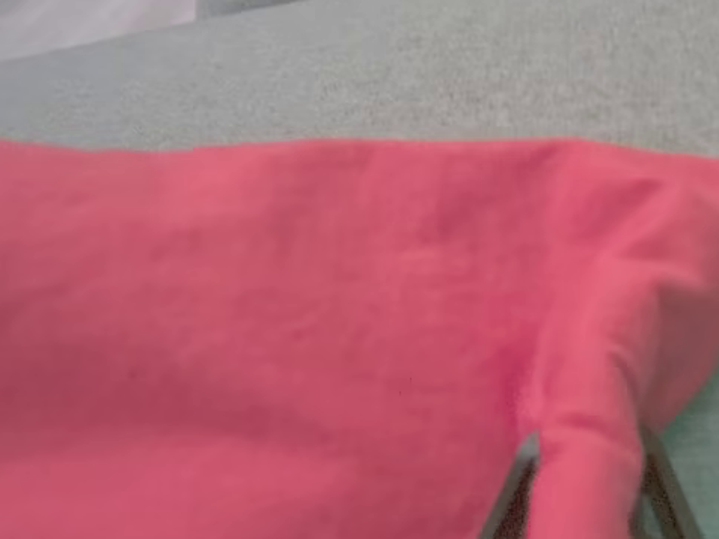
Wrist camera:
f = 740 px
Input: For this image, is the surface at (48, 38) less than 780 mm away from the camera?
[a] Yes
[b] No
Output: b
Input: From the camera's point of view, which is nearer: the surface at (618, 485) or the surface at (710, 59)?
[a] the surface at (710, 59)
[b] the surface at (618, 485)
Output: b
Input: Give me the depth of the surface at (588, 378).
[a] 31 mm
[b] 87 mm
[c] 52 mm
Output: b
